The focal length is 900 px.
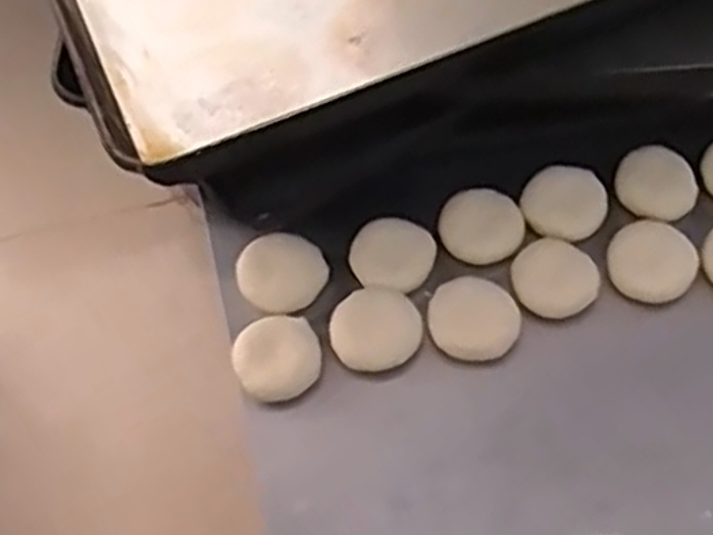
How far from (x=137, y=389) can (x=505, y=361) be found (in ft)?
4.60

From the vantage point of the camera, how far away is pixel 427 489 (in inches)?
25.53

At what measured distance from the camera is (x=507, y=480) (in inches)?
25.24

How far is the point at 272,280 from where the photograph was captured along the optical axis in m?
0.72

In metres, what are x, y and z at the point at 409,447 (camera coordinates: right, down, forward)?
(0.039, 0.133, 0.665)

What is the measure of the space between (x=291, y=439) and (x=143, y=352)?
129.9cm

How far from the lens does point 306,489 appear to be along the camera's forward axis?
2.170ft

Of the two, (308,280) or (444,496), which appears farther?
(308,280)

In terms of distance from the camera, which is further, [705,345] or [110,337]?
[110,337]

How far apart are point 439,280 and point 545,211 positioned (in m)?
0.10

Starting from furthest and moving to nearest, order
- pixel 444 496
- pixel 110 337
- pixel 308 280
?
pixel 110 337 → pixel 308 280 → pixel 444 496

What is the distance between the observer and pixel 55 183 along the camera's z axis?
1.69 metres

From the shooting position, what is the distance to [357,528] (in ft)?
2.11

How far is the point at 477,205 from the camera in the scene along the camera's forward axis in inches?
29.11

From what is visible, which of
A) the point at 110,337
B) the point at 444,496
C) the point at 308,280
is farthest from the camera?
the point at 110,337

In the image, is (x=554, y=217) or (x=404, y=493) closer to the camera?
(x=404, y=493)

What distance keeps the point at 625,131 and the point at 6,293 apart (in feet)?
4.34

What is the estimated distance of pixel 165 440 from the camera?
2.00 m

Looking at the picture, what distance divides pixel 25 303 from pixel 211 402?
46.0cm

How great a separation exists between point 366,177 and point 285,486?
9.73 inches

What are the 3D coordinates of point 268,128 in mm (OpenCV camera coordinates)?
(-58, -92, 600)

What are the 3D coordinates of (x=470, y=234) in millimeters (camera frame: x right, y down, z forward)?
(92, -27, 733)

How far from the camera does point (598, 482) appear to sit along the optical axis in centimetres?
63.9
